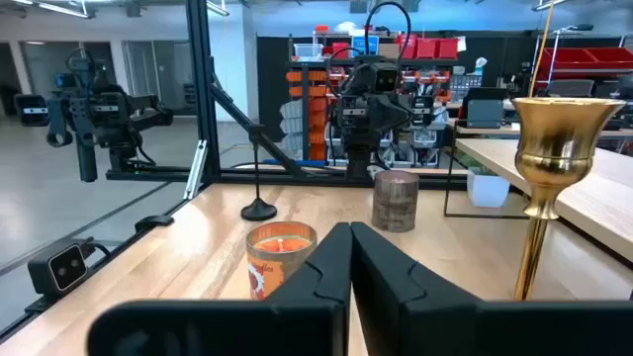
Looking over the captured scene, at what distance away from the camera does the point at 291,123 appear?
3.008m

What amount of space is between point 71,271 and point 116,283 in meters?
0.052

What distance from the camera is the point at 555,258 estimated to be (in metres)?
0.462

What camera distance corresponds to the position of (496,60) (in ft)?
15.385

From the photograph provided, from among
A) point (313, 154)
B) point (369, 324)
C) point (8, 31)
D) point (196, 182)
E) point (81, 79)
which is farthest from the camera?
point (8, 31)

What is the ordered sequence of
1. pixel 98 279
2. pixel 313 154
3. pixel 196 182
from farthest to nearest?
pixel 313 154 → pixel 196 182 → pixel 98 279

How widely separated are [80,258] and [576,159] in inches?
19.88

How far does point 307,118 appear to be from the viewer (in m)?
2.917

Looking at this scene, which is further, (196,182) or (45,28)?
(45,28)

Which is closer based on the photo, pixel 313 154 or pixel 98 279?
pixel 98 279

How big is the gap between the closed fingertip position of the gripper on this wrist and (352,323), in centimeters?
26.7

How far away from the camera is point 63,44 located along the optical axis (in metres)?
4.473

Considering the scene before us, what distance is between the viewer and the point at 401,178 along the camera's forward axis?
0.534m

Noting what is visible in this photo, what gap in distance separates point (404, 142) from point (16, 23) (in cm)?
532.6

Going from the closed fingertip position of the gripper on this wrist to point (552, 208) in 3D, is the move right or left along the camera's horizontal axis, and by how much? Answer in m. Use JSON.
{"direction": "right", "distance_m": 0.082}

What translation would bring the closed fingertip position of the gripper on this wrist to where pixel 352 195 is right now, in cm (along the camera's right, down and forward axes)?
(6.6, 1.7, 60.5)

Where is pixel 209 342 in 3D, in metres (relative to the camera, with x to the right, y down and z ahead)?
(-0.012, 0.018, 0.036)

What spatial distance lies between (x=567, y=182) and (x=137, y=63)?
18.841 ft

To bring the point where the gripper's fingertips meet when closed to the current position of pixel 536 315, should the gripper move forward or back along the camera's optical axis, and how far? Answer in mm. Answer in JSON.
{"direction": "back", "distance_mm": 75}

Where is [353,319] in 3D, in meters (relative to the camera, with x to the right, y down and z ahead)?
(0.038, 0.152, 0.343)

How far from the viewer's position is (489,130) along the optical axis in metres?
2.119

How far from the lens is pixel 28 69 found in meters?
4.346

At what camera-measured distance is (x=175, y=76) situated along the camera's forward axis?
4940 mm

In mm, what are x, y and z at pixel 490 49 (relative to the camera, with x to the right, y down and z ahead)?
(2540, -1912, 4688)

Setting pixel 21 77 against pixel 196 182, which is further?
pixel 21 77

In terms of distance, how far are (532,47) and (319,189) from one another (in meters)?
5.244

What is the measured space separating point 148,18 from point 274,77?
6.958ft
